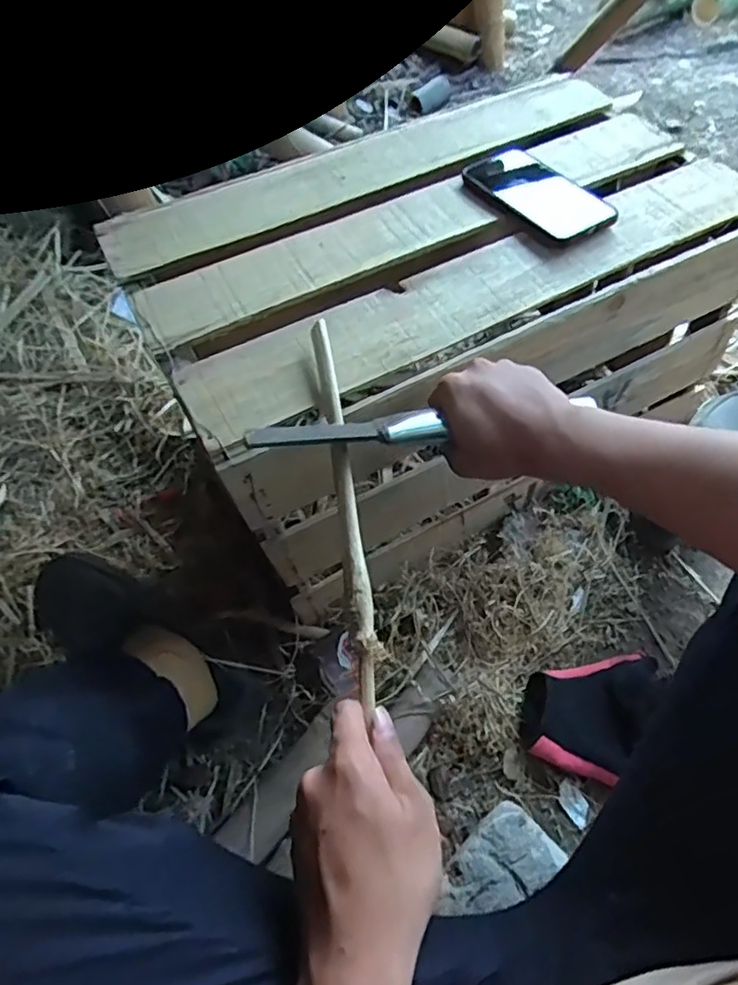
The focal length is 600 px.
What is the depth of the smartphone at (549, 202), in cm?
59.7
